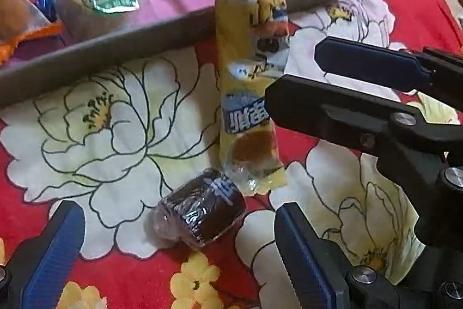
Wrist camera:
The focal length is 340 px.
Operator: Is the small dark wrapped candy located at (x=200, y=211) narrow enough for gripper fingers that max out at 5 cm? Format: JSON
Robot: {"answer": true}
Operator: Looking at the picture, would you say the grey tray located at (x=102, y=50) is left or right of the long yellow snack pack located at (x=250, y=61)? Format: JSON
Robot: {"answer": "left"}
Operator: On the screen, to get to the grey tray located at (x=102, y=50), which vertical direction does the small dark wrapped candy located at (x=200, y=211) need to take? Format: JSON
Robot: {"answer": "up"}
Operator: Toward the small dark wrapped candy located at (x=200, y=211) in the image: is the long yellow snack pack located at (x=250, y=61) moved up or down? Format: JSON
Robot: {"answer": "down"}
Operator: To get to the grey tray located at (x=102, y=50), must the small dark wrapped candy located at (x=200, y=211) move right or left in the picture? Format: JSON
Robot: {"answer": "left"}
